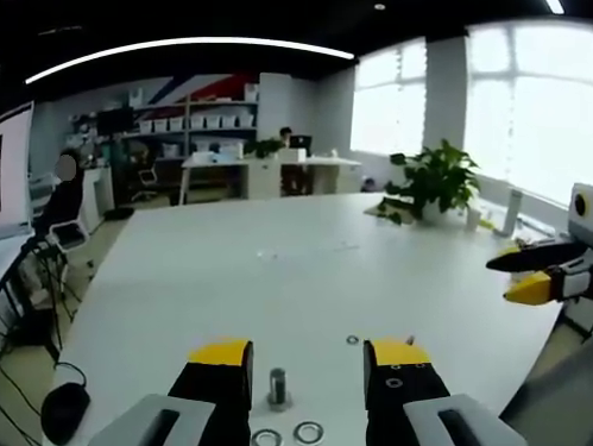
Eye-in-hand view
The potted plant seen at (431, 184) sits 85.0 cm from the camera.
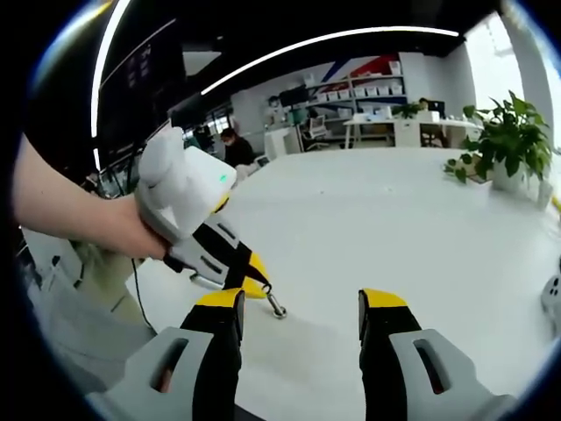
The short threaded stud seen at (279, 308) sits 25.5 cm from the camera.
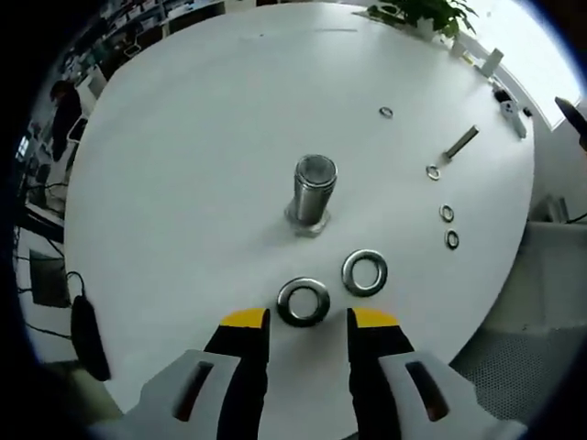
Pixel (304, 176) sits 8.4 cm from the camera.
